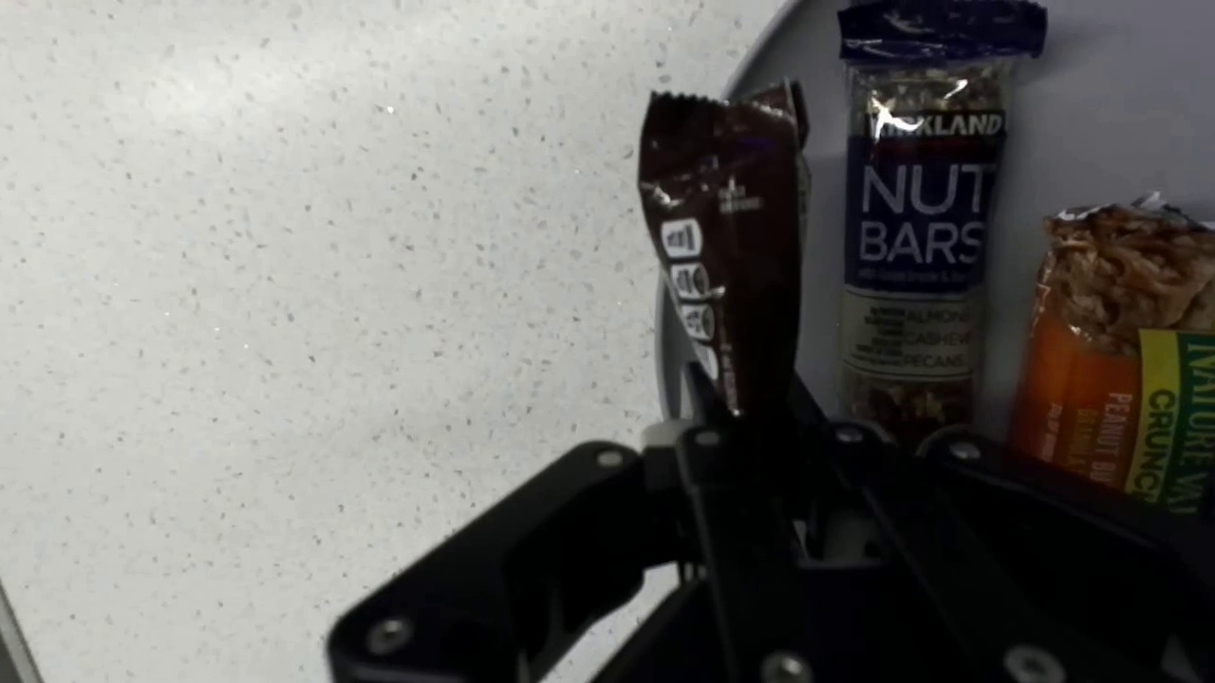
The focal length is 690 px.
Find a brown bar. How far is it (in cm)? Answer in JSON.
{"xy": [726, 218], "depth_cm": 12.6}
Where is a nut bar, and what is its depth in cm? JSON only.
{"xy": [917, 218], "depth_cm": 17.4}
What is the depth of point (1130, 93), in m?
0.174
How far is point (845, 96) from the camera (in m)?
0.187
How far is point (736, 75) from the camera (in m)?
0.179
